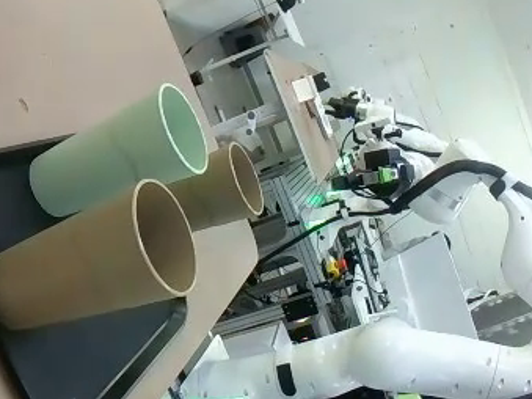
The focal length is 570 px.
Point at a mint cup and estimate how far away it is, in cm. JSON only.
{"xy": [151, 140], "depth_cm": 46.5}
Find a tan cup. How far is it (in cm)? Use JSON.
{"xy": [120, 255], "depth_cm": 36.5}
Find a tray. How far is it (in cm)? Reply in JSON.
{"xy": [88, 360], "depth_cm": 52.0}
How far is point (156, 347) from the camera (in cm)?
62.5
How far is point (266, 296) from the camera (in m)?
2.943
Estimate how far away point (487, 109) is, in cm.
516.7
